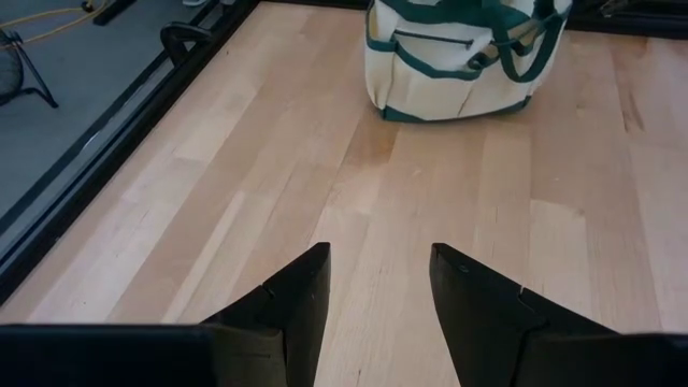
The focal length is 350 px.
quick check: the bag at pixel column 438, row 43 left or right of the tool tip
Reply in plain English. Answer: Pretty sure it's right.
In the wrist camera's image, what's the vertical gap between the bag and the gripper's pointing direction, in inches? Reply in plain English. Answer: Jog 3 inches up.
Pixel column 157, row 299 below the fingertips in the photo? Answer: Yes.
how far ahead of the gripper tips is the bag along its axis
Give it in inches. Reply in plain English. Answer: Still 10 inches.
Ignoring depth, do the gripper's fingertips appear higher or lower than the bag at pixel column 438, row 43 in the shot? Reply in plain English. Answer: The gripper's fingertips are lower in the shot.
